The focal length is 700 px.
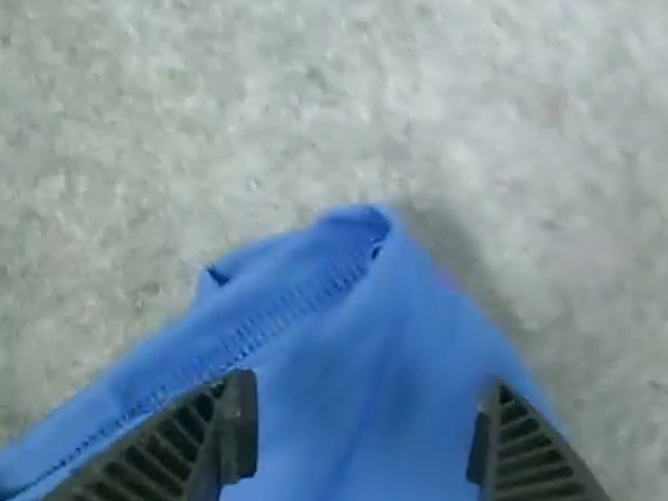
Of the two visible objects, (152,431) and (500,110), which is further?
(500,110)

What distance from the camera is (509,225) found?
20.4 cm

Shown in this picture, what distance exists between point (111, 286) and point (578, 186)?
135 millimetres

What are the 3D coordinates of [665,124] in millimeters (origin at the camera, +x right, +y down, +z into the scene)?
(96, -36, 210)

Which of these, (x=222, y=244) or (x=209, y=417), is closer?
(x=209, y=417)

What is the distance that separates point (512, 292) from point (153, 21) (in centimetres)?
12.5

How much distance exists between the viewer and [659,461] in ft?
0.705

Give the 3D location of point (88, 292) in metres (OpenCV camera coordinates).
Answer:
(-0.068, 0.012, 0.192)

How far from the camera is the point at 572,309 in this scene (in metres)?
0.208

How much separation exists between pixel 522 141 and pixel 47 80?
0.132m

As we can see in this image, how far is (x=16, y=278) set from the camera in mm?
193

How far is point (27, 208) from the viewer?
192 mm

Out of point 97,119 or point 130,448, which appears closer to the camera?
point 130,448

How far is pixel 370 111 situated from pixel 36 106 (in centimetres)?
9.1

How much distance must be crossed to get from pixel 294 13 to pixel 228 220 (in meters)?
0.059

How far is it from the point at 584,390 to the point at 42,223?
0.163 metres

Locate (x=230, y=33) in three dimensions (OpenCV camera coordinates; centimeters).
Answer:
(-2.8, -5.9, 19.3)

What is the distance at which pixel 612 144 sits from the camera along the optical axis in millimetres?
208

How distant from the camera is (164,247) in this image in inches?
7.60

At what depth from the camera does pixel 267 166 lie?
19.6 centimetres

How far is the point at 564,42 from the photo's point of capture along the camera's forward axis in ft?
0.672
